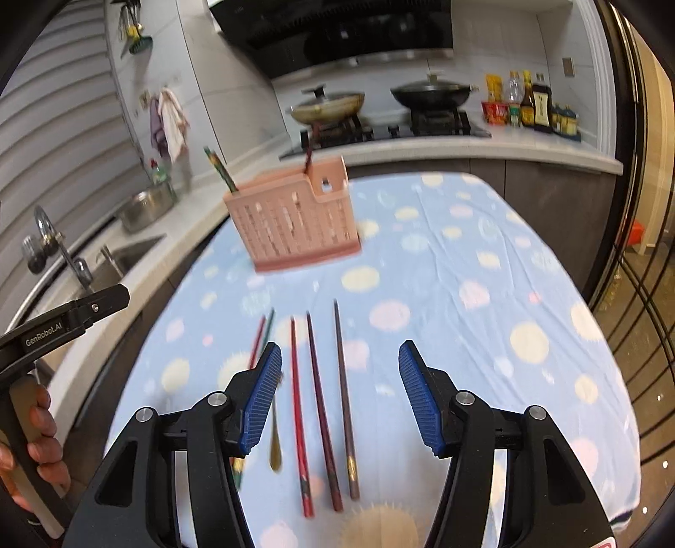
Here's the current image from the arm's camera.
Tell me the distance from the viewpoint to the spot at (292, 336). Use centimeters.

31.0

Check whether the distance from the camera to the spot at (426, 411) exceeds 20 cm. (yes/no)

No

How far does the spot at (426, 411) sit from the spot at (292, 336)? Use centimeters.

25.0

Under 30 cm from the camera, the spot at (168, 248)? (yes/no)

No

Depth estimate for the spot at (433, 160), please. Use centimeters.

66.9

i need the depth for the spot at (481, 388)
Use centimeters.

20.8

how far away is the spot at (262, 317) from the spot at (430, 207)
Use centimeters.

37.0

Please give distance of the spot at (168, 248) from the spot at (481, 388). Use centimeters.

61.8

